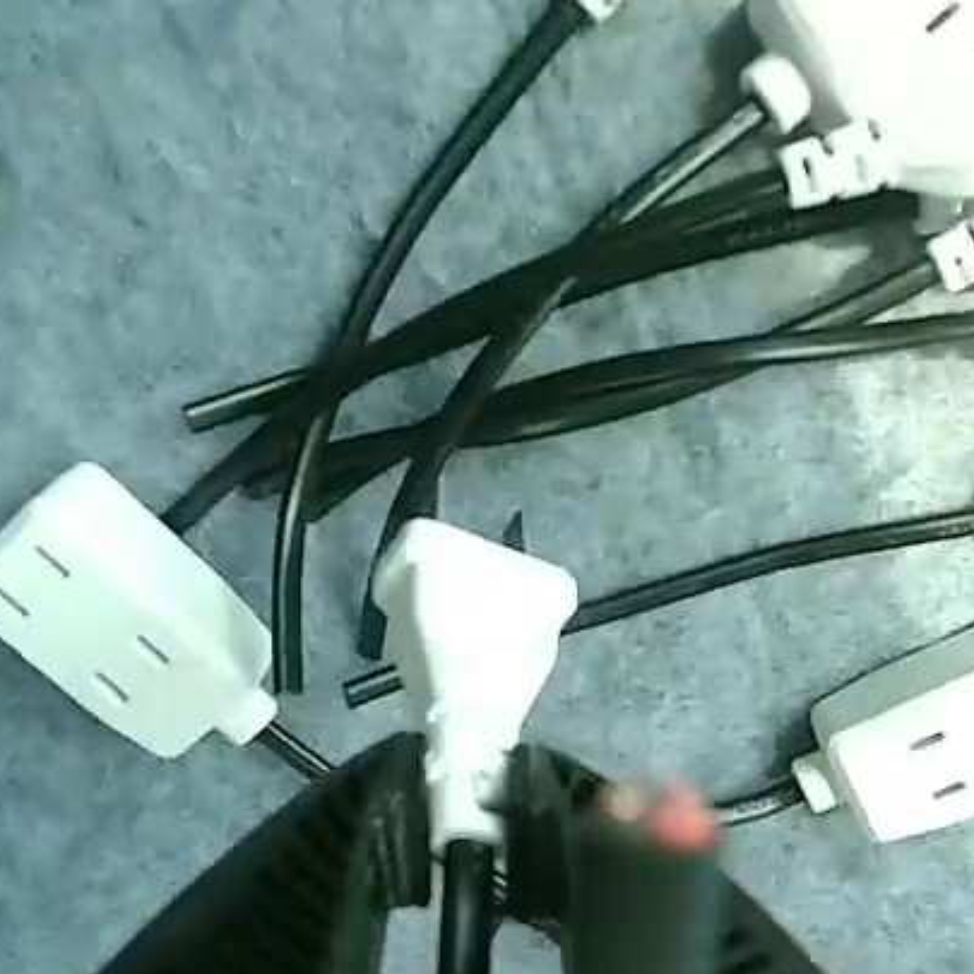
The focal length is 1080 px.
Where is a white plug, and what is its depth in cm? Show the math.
Pixel: (92, 590)
Edges: (12, 520), (251, 736)
Apparent size = sqrt((251 - 12)^2 + (736 - 520)^2) = 322 px
Actual size ≈ 5.5 cm
Depth = focal length * actual size / apparent size = 1080 * 5.5 / 322 = 18.4 cm
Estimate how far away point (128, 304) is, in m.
0.187
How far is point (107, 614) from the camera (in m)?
0.184
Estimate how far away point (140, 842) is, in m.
0.224
